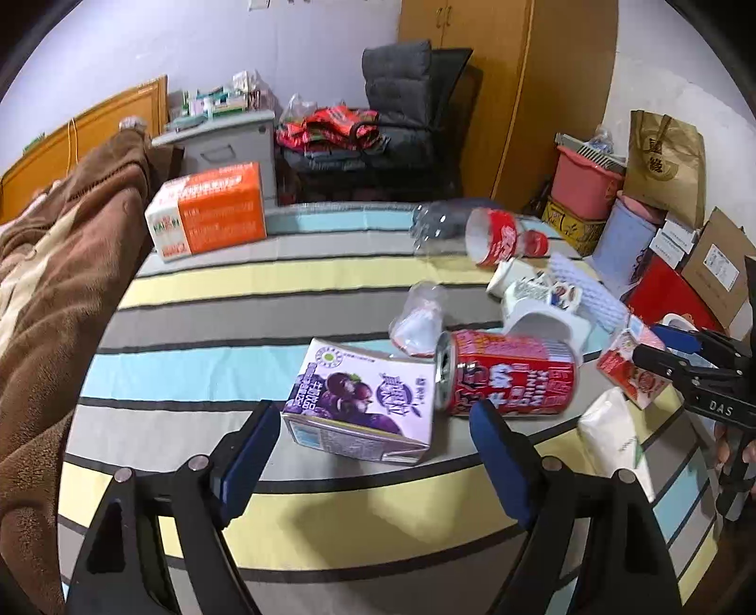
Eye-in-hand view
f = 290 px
Q: I'm trying to tell which is farther from the camera, the purple grape juice carton or the orange box.
A: The orange box, it's more distant.
Q: Is the breadth of the purple grape juice carton smaller than 4 cm? Return a boolean.
A: False
